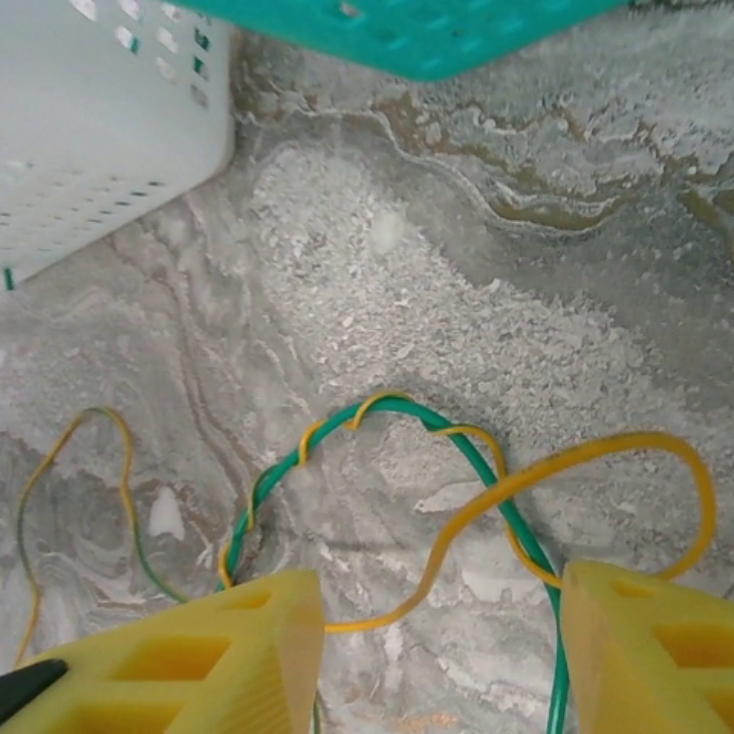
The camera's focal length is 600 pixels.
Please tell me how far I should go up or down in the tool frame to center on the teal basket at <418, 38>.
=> up by 3.2 inches
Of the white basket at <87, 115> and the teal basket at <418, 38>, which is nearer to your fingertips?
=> the teal basket
